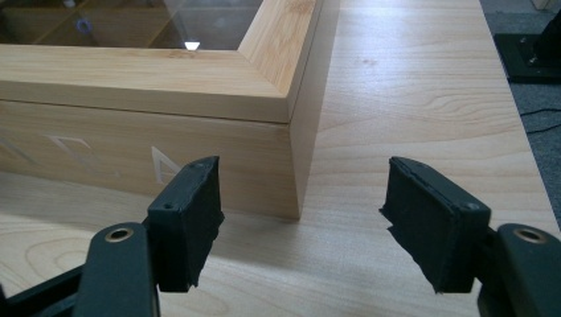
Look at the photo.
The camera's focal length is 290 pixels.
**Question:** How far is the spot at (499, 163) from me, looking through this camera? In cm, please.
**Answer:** around 16.4 centimetres

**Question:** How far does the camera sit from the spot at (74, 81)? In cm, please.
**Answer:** around 11.0 centimetres

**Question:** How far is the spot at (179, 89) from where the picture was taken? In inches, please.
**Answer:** around 3.9 inches

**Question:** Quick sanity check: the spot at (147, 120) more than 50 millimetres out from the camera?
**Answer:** yep

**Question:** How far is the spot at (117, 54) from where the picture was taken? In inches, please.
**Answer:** around 4.6 inches

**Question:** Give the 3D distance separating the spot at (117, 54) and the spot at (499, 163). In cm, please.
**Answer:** around 20.4 centimetres

